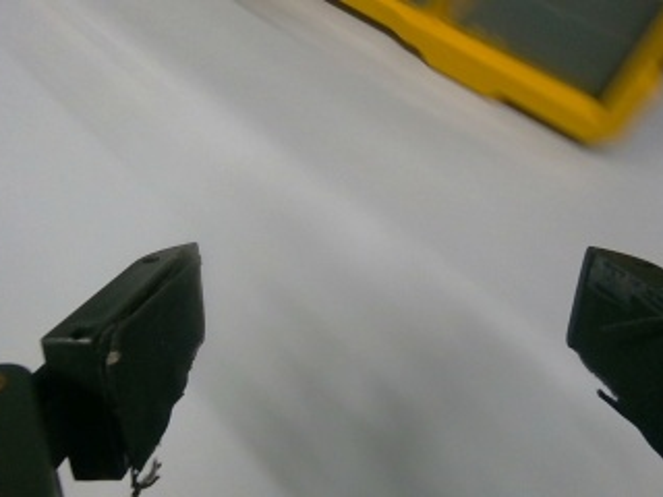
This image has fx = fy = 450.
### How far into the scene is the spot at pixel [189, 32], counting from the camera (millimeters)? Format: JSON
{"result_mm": 320}

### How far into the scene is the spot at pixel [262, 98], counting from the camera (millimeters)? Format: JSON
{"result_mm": 289}

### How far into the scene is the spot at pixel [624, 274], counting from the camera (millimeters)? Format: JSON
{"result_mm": 78}

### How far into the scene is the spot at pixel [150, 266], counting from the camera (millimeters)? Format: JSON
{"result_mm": 82}

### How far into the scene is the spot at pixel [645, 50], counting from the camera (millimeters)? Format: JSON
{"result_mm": 236}

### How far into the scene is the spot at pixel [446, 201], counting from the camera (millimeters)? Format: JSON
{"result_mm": 253}

